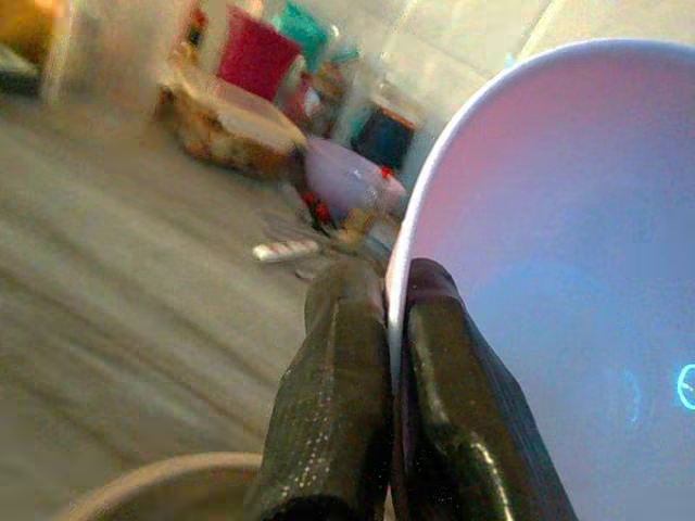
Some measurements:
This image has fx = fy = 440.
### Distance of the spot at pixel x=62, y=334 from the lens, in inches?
8.5 inches.

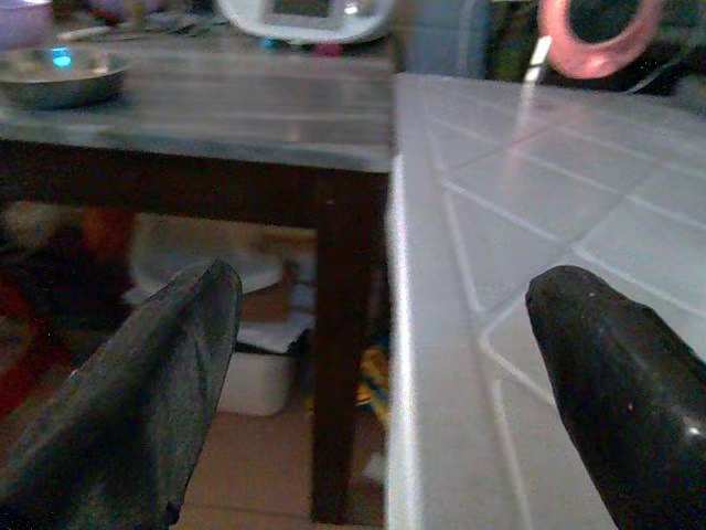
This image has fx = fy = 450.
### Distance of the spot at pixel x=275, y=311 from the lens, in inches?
34.8 inches.

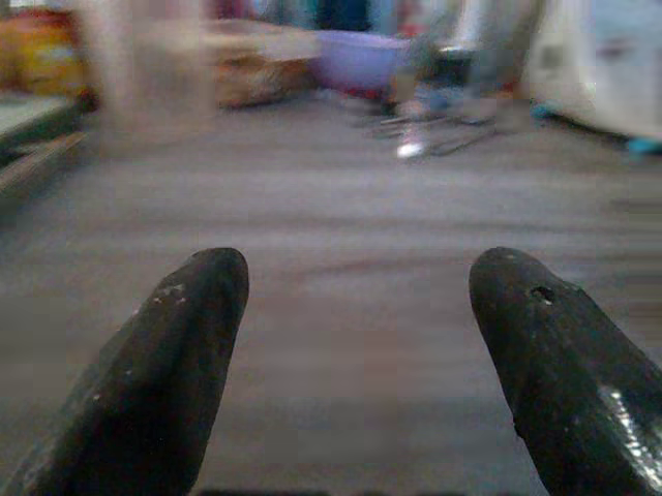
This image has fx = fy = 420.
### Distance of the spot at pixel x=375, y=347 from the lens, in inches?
6.7 inches.

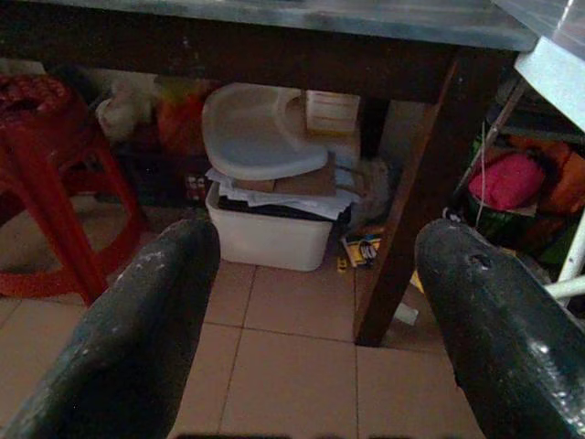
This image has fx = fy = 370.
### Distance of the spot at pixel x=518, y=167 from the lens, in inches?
34.7 inches.

